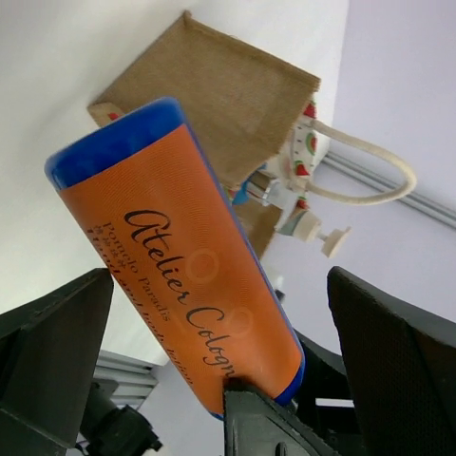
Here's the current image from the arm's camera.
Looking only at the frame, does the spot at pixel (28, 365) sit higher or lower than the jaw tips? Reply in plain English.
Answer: In the frame, the spot at pixel (28, 365) appears lower than the jaw tips.
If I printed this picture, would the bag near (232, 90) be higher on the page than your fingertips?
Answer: Yes.
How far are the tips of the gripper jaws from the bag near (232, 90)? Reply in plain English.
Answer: That's about 22.6 centimetres.
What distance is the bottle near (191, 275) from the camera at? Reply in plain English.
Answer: Estimated at 13.1 centimetres.
